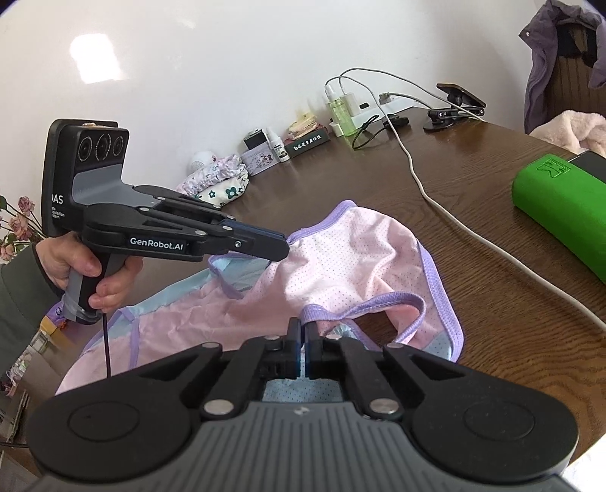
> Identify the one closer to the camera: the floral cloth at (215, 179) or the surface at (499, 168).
The surface at (499, 168).
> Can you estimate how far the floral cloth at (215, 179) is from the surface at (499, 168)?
Approx. 51.1 cm.
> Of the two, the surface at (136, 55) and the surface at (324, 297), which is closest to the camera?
The surface at (324, 297).
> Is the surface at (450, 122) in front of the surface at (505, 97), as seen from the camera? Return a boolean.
True
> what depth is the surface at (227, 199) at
Approx. 58.1 cm.
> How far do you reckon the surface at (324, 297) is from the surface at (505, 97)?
Approx. 97.7 cm.
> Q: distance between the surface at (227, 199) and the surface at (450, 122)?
Approx. 46.3 cm.
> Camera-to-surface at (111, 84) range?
Approx. 58.3 cm.
